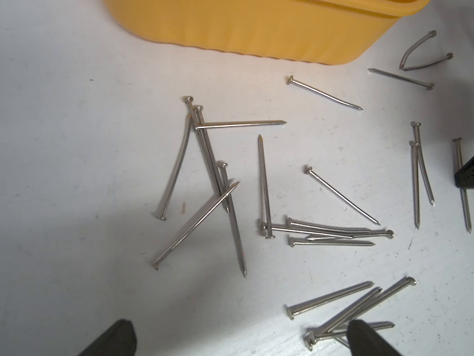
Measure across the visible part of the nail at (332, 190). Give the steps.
Actual size ≈ 6.8 cm
Opposite edges: (306, 168), (369, 220)
Apparent size = √((369 − 306)² + (220 − 168)²) = 82 px
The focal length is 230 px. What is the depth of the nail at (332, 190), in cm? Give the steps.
Distance = focal length × actual size / apparent size = 230 × 6.8 / 82 = 19.1 cm
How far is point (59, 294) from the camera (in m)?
0.127
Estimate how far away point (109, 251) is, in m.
0.137
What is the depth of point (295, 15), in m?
0.149
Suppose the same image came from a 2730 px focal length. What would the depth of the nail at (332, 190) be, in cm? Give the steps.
Distance = focal length × actual size / apparent size = 2730 × 6.8 / 82 = 226.4 cm
